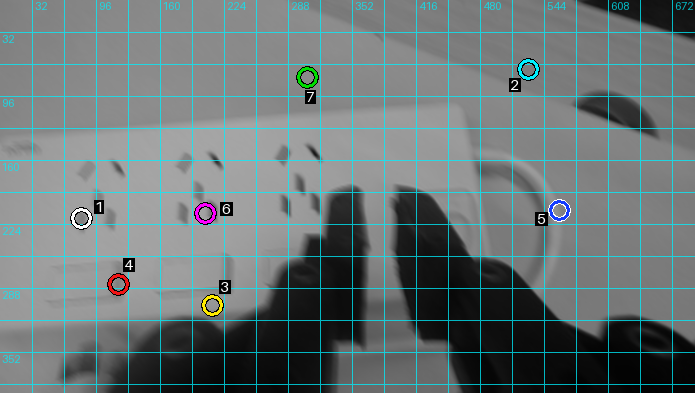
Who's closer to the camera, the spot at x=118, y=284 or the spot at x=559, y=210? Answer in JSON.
{"value": "spot at x=118, y=284"}
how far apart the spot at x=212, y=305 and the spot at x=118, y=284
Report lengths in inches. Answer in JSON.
{"value_in": 1.5}
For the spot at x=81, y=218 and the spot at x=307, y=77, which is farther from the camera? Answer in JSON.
{"value": "spot at x=307, y=77"}
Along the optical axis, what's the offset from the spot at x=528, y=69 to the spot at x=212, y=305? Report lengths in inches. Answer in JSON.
{"value_in": -3.2}
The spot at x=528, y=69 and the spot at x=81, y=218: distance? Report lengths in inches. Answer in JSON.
{"value_in": 9.9}
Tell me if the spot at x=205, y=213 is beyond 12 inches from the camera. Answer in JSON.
{"value": false}
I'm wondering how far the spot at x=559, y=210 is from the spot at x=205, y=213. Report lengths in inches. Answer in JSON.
{"value_in": 6.3}
